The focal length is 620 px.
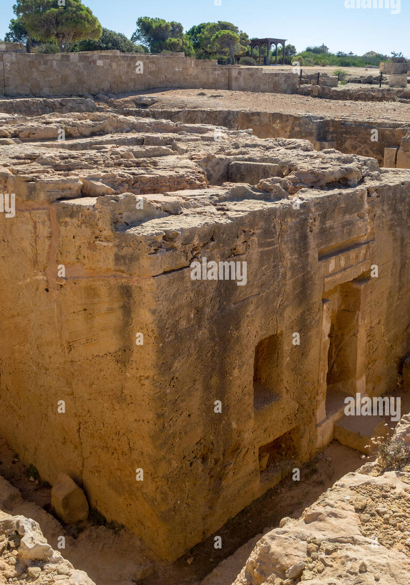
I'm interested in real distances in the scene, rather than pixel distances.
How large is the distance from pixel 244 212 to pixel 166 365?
1.54 metres

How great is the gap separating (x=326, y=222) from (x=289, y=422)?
84.9 inches

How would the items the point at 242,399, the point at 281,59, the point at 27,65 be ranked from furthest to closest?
1. the point at 281,59
2. the point at 27,65
3. the point at 242,399

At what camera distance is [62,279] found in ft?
17.5

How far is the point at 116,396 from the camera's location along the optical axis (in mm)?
5256

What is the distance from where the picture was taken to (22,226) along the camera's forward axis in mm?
5663

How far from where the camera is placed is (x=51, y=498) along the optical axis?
5898 mm

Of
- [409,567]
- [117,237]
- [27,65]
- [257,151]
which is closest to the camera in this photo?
[409,567]

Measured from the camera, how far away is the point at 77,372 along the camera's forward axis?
5.55 meters

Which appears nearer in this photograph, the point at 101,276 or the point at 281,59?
the point at 101,276

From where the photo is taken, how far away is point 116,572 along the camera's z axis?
520 centimetres

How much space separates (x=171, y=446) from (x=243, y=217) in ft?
6.70

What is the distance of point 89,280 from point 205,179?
6.82ft

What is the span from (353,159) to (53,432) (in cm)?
472

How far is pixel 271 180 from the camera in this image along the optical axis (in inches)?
247

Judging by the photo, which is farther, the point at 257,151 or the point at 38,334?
the point at 257,151

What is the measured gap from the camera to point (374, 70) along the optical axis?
32093 mm

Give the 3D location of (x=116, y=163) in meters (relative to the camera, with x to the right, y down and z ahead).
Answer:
(-0.92, -1.34, 6.45)

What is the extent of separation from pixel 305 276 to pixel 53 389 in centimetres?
271

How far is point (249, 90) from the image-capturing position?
17508 millimetres

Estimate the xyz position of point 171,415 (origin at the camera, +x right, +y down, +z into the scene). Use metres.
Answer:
(-0.28, 1.01, 5.09)

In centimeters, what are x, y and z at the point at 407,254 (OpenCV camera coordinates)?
(271, -51, 822)

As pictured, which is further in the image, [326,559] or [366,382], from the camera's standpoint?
[366,382]
